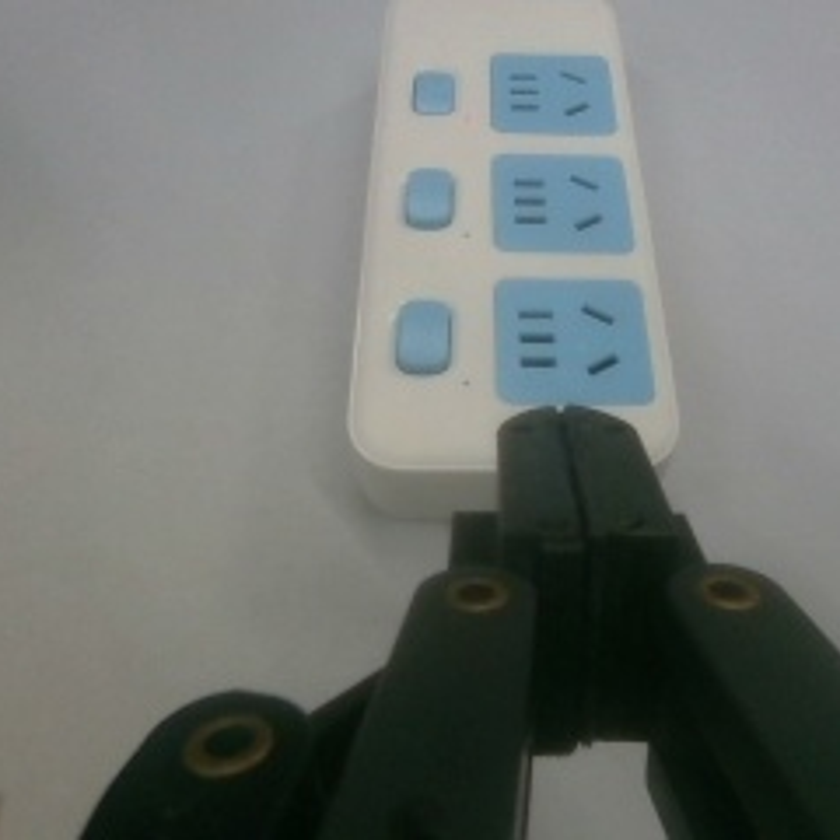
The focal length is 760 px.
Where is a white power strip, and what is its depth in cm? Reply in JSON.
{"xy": [512, 306], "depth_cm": 17.7}
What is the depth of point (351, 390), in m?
0.168
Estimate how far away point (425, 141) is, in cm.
20.3
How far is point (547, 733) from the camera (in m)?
0.081
